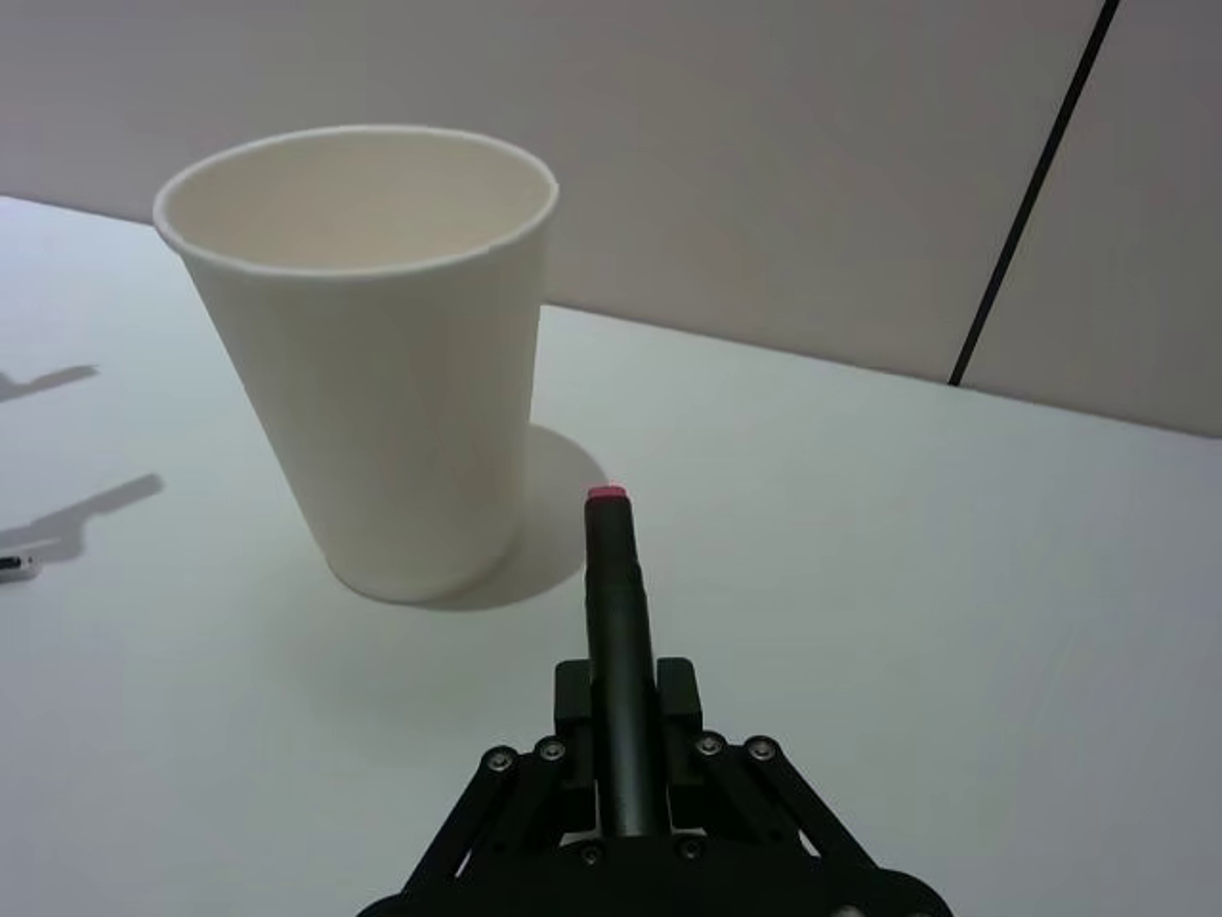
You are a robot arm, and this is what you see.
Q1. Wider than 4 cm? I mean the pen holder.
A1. yes

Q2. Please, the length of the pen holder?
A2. roughly 13.4 cm

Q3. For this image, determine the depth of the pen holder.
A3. roughly 17.8 cm

